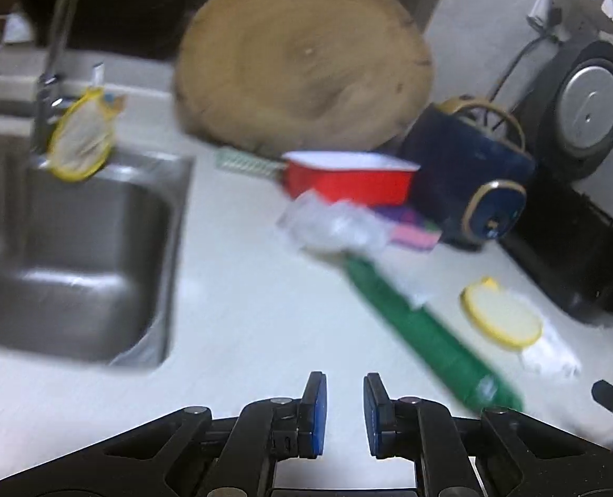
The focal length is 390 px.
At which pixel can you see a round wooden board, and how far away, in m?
[303, 57], 0.555 m

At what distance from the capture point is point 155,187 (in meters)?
0.501

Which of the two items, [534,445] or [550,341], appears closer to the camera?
[534,445]

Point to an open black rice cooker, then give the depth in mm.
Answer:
(583, 162), 700 mm

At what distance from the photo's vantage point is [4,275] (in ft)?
1.618

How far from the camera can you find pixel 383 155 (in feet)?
2.003

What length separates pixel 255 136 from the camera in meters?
0.584

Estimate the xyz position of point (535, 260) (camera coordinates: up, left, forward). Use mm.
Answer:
(-13, -391, 594)

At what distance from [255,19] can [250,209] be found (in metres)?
0.310

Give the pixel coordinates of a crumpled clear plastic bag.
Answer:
(333, 227)

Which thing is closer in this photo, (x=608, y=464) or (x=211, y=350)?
(x=608, y=464)

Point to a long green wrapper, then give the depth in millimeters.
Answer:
(424,333), 338 millimeters

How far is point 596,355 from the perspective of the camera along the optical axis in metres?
0.473

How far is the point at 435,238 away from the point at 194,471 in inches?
19.97

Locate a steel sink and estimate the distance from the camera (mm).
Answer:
[41, 235], 506 mm

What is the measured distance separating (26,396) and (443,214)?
539 millimetres

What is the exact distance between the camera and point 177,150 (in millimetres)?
564

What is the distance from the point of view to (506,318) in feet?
1.396

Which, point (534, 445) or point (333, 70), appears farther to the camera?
point (333, 70)

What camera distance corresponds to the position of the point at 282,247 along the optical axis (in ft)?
1.402

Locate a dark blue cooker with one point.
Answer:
(473,177)

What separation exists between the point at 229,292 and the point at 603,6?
80.9 cm

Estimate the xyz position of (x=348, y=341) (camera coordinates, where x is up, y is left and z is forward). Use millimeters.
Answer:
(-81, -36, 333)
